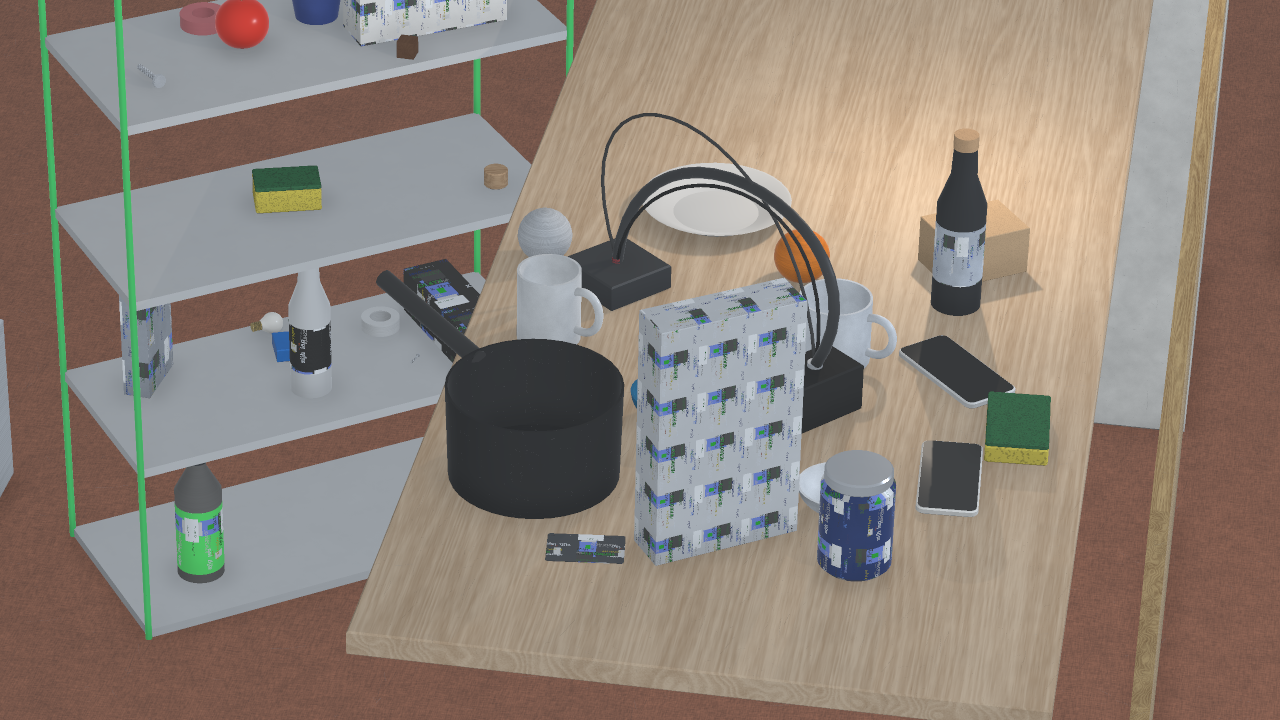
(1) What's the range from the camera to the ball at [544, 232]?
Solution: 513 cm
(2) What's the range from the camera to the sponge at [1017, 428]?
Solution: 482 cm
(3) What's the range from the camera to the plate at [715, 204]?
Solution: 530 cm
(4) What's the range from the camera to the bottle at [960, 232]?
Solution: 503 cm
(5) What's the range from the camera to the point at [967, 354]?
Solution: 499 cm
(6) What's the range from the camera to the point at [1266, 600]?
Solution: 623 cm
